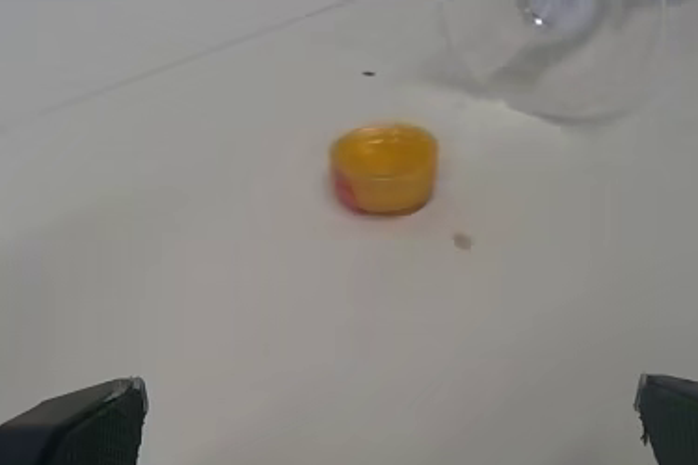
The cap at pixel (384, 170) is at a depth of 7.9 in.
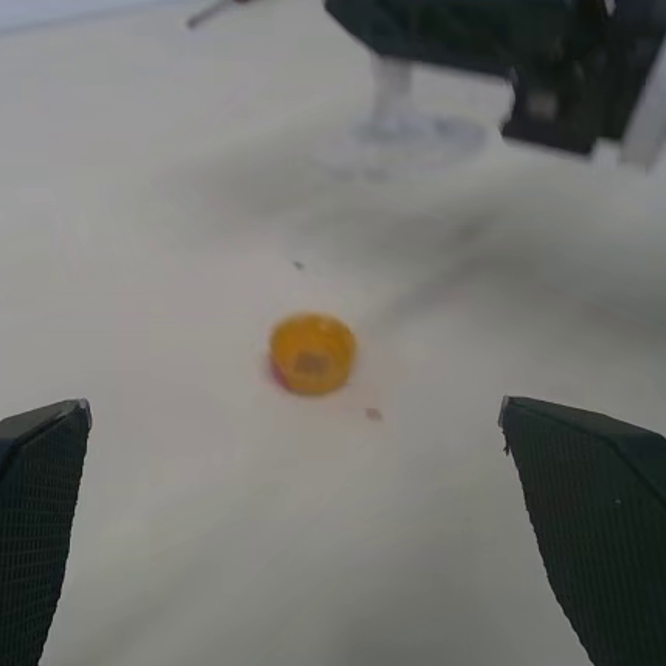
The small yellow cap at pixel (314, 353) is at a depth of 8.1 in.
